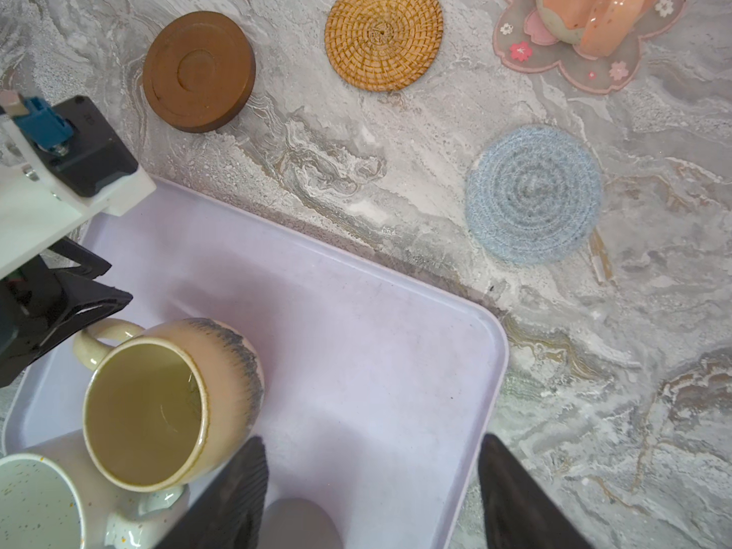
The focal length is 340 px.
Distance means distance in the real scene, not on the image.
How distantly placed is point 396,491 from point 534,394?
0.129 m

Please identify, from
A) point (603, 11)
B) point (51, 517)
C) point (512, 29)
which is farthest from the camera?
point (512, 29)

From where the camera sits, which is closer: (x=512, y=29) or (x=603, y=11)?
(x=603, y=11)

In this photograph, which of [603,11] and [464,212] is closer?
[603,11]

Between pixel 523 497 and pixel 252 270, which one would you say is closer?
pixel 523 497

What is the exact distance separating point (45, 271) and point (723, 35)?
50.5 centimetres

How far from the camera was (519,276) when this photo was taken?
0.276 m

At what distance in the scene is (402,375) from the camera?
10.93 inches

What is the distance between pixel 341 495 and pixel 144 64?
418 millimetres

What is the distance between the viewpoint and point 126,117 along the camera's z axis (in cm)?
33.3

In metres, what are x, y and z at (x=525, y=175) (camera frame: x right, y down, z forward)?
(0.130, -0.075, 0.275)

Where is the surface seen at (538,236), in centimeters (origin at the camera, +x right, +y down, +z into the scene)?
(13.8, -2.9, 27.1)

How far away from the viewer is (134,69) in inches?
13.25

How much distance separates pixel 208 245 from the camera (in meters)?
0.308

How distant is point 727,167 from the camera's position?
0.859 feet

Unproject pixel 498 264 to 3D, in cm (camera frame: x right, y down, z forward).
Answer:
(10.9, -0.8, 27.9)

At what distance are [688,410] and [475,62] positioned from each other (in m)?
0.305

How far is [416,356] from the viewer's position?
27.7cm

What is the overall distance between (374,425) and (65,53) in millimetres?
464

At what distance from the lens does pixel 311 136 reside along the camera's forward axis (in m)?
0.308

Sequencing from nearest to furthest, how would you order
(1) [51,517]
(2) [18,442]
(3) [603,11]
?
(3) [603,11] < (1) [51,517] < (2) [18,442]

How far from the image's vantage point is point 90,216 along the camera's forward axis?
17.2 centimetres

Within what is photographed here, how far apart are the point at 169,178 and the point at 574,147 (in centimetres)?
36.0
